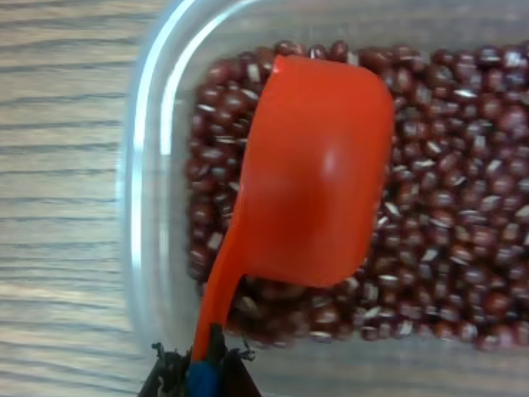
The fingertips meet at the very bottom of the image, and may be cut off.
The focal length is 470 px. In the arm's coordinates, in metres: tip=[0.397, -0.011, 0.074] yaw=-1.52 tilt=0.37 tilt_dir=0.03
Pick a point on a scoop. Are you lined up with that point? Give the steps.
Scoop: at (320, 138)
Going straight down, the gripper lands at: (212, 287)
Offset right in the picture ≈ 0.028 m
Offset up in the picture ≈ 0.052 m
Picture right, in the arm's axes = (cos(yaw), sin(yaw)) = (cos(-1.52), sin(-1.52)) = (0.051, -0.999)
Picture up, in the arm's axes = (-sin(yaw), cos(yaw)) = (0.999, 0.051)
Move = offset right * picture right + offset up * picture up = 0.028 * (0.051, -0.999) + 0.052 * (0.999, 0.051) = (0.053, -0.025) m
Target = tip + move = (0.397, -0.011) + (0.053, -0.025) = (0.450, -0.036) m
Distance to move = sqrt(0.053^2 + (-0.025)^2) = 0.059 m
Lined up (within 0.02 m)? 0.059 >= 0.02, so no
